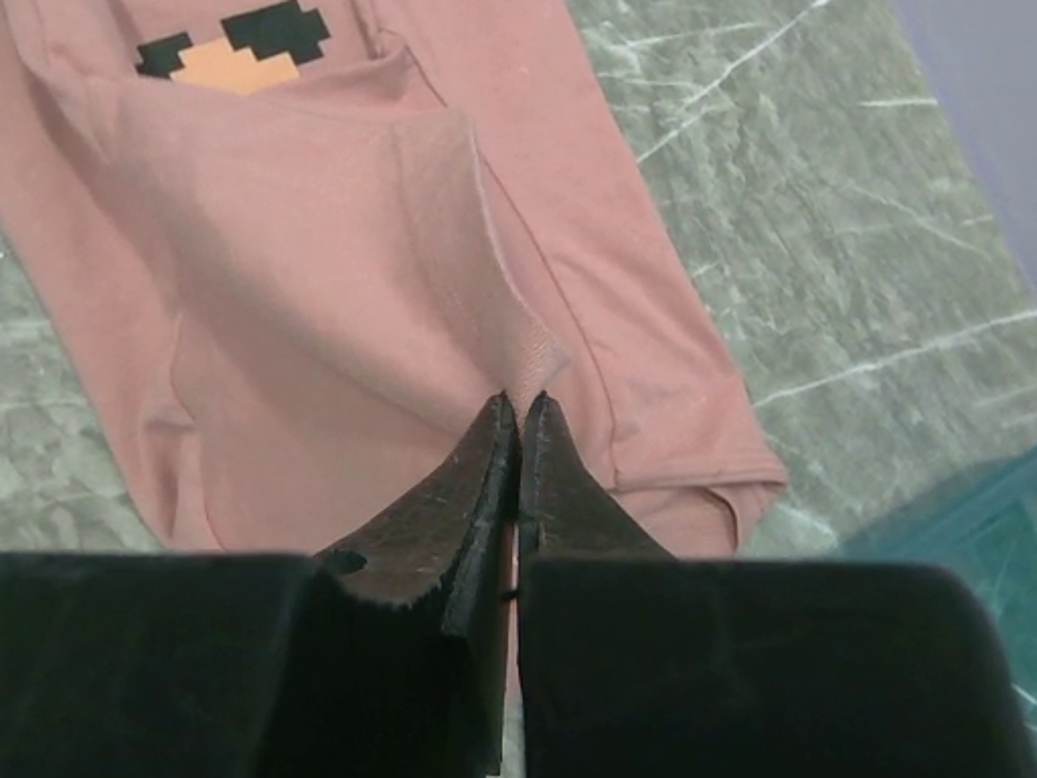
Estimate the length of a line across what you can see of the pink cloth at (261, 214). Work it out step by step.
Physical size ≈ 25.6 cm
Opposite edges: (51, 311), (589, 65)
Apparent size = √((589 − 51)² + (311 − 65)²) = 592 px
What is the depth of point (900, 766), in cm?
2.9
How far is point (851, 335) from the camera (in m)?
0.441
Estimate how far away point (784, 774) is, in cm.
2.9
